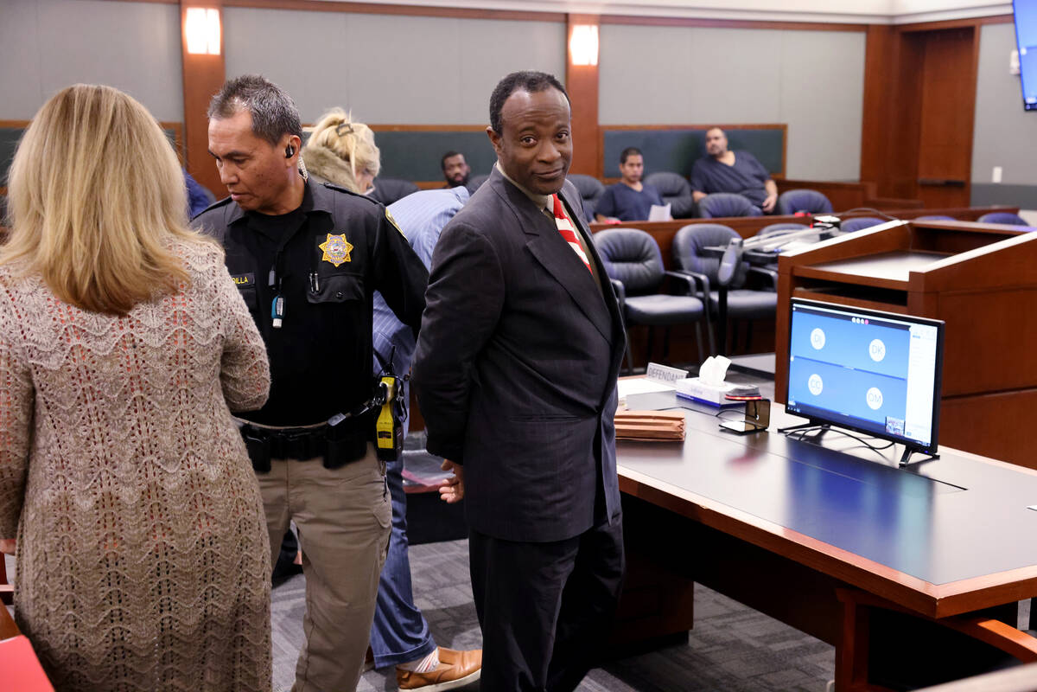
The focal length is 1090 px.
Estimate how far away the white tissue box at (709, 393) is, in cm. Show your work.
Edges: (676, 395), (741, 404)
Actual span ≈ 18.2 cm
Span in the image = √((741 − 676)² + (404 − 395)²) = 66 px
Distance = focal length × actual span ÷ span in the image = 1090 × 18.2 ÷ 66 = 300.6 cm
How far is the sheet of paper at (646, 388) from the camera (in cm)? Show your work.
Edges: (618, 394), (674, 385)
Actual span ≈ 17.1 cm
Span in the image = √((674 − 618)² + (394 − 385)²) = 57 px
Distance = focal length × actual span ÷ span in the image = 1090 × 17.1 ÷ 57 = 327.0 cm
